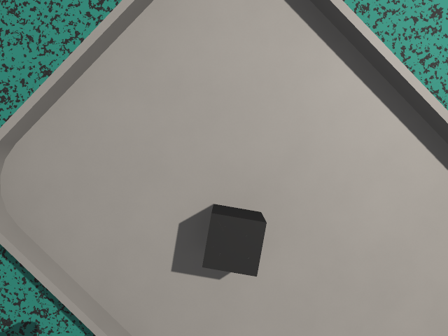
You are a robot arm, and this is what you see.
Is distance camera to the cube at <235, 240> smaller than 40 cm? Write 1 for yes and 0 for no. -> 1
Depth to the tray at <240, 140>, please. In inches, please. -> 9.0
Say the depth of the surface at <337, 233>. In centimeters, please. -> 23.3
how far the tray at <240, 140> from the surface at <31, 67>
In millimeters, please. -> 148
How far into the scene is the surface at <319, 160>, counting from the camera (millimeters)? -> 230
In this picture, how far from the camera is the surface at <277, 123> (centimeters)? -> 22.9
